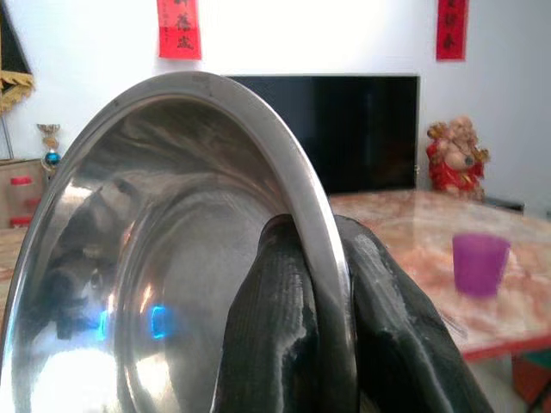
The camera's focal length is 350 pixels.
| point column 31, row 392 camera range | 0.15 meters |
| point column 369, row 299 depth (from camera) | 0.06 meters |
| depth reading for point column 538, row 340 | 0.44 meters |
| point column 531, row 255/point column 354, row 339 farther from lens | point column 531, row 255 |
